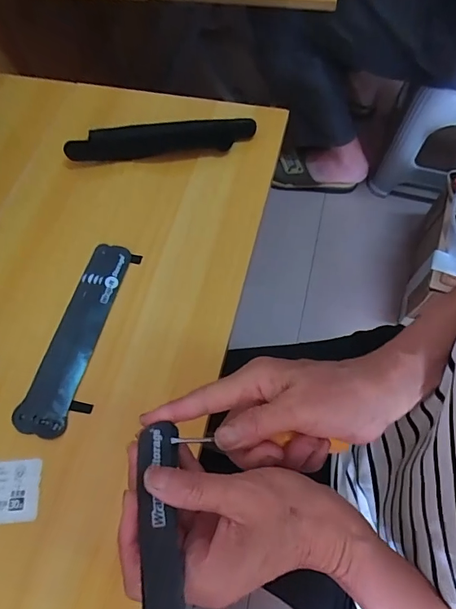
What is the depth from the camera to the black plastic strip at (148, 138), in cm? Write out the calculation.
Edge pixels: (63, 149), (256, 131)
True span across the view ≈ 23.4 cm
Span in the image = sqrt((256 - 63)^2 + (149 - 131)^2) = 194 px
Focal length ≈ 410 px
Distance from the camera = focal length * true span / span in the image = 410 * 23.4 / 194 = 49.5 cm
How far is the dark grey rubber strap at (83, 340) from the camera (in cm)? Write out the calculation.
Edge pixels: (126, 249), (34, 435)
True span across the view ≈ 20.6 cm
Span in the image = sqrt((126 - 34)^2 + (435 - 249)^2) = 208 px
Distance from the camera = focal length * true span / span in the image = 410 * 20.6 / 208 = 40.6 cm
